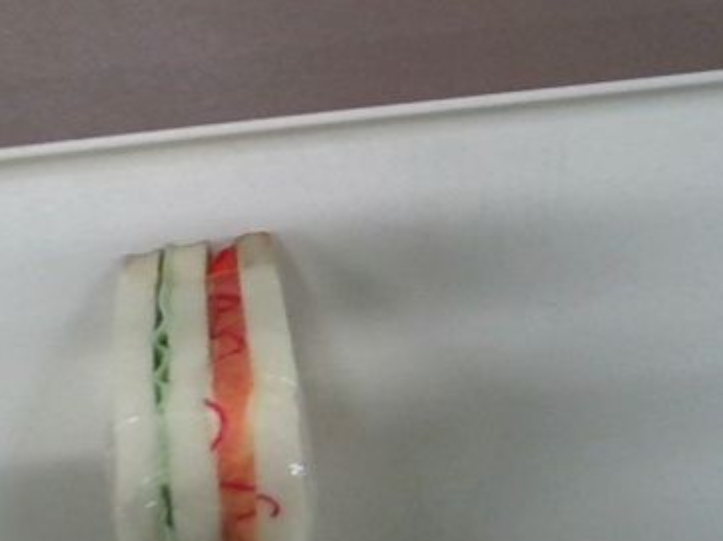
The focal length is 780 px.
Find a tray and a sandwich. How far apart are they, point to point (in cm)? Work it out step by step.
Tray: at (574, 336), depth ≈ 25.5 cm
Sandwich: at (212, 516), depth ≈ 19.0 cm
Gap across the image ≈ 12.3 cm
Depth gap = 25.5 − 19.0 = 6.5 cm
Total distance = √(gap across the image² + depth gap²) = √(12.3² + 6.5²) = 13.9 cm
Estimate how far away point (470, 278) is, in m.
0.250
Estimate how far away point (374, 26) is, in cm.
23.3
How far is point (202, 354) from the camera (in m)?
0.218
